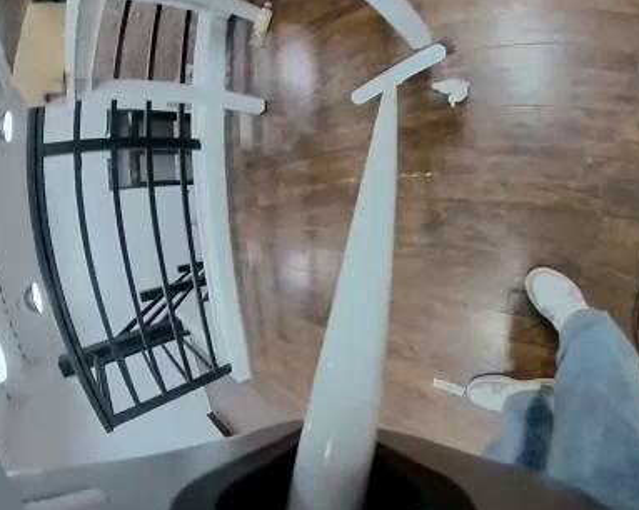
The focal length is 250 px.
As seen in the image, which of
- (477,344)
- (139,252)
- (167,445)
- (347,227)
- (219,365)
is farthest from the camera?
(139,252)

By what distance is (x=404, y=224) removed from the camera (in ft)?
2.348

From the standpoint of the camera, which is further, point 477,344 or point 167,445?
point 167,445

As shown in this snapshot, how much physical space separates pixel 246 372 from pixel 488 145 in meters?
1.801

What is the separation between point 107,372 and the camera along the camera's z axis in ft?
11.190

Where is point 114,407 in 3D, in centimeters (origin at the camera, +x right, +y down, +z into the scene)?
(-302.4, 205.9, 264.7)

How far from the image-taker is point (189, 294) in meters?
3.733

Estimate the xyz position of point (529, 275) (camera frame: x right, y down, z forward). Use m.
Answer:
(0.502, 0.033, 0.491)

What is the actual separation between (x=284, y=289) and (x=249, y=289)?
333 mm

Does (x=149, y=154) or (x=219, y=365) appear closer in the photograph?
(x=149, y=154)

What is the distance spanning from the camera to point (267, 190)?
3.773 feet

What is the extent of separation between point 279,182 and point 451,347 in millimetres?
915

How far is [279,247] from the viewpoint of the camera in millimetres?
1146

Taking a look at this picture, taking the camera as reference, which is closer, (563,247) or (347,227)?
(563,247)

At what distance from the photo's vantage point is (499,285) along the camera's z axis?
54.5 cm

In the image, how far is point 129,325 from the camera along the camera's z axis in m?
2.323

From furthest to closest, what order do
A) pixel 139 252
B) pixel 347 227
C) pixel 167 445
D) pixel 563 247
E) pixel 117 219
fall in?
1. pixel 139 252
2. pixel 167 445
3. pixel 117 219
4. pixel 347 227
5. pixel 563 247

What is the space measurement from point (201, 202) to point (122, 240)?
494 millimetres

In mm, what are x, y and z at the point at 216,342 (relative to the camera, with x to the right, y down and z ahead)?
(-790, 641, 1749)

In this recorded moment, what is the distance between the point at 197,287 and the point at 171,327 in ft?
3.788

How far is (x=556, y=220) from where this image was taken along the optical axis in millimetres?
439

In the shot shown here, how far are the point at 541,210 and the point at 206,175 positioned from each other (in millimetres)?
1498

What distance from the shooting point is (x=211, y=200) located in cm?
140.1
